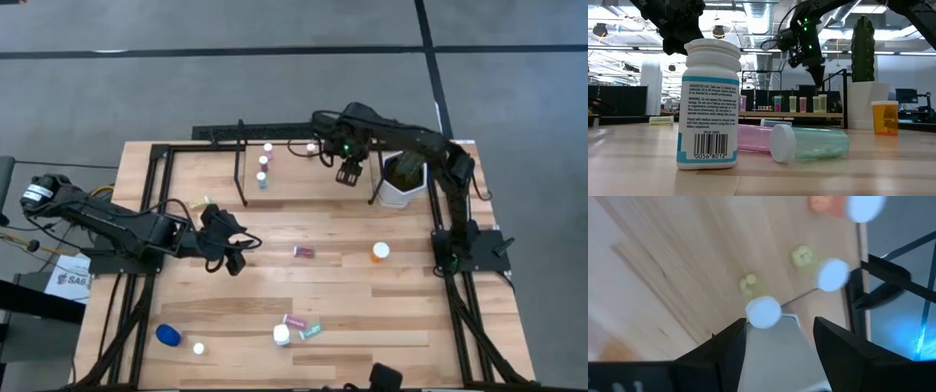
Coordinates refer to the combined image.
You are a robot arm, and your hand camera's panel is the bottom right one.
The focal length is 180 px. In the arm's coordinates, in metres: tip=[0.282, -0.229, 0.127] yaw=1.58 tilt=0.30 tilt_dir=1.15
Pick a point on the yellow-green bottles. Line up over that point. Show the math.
Yellow-green bottles: at (763, 311)
Spot straight below the gripper: (766, 300)
Offset right in the image ~ -0.002 m
Offset up in the image ~ -0.009 m
Image right, in the arm's axes = (cos(yaw), sin(yaw)) = (cos(1.58), sin(1.58)) = (-0.009, 1.000)
Image up, in the arm's axes = (-sin(yaw), cos(yaw)) = (-1.000, -0.009)
Move = offset right * image right + offset up * image up = -0.002 * (-0.009, 1.000) + (-0.009) * (-1.000, -0.009) = (0.009, -0.002) m
Goal = tip + move = (0.282, -0.229) + (0.009, -0.002) = (0.291, -0.231) m
Length of the move = sqrt(0.009**2 + (-0.002)**2) = 0.009 m
Lined up already (within 0.02 m)? 0.009 < 0.02, so yes
